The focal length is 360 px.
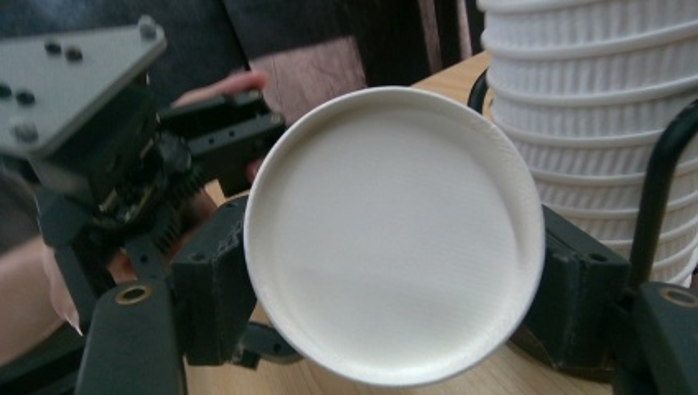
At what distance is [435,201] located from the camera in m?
0.073

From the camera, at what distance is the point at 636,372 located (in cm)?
6.4

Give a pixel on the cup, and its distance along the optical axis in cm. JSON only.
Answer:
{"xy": [395, 239], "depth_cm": 7.2}

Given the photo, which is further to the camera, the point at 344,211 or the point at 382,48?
the point at 382,48

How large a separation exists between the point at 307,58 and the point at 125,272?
3.911 feet

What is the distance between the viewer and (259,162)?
7.01 inches

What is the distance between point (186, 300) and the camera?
0.225 ft

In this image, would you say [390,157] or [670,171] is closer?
[390,157]

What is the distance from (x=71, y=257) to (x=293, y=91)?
3.903ft

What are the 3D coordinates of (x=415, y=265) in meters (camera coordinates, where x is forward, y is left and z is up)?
(0.072, -0.014, -0.014)

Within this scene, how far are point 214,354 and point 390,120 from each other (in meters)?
0.060

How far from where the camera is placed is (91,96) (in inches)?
4.50

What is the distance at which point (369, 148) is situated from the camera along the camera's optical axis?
7.5cm

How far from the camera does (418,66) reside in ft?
4.642

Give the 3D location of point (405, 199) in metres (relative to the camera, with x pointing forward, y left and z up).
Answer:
(0.073, -0.012, 0.000)

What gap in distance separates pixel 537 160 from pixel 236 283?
0.114 m

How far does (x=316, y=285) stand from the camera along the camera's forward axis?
0.235 feet

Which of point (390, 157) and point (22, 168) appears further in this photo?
point (22, 168)

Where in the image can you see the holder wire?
(659, 190)
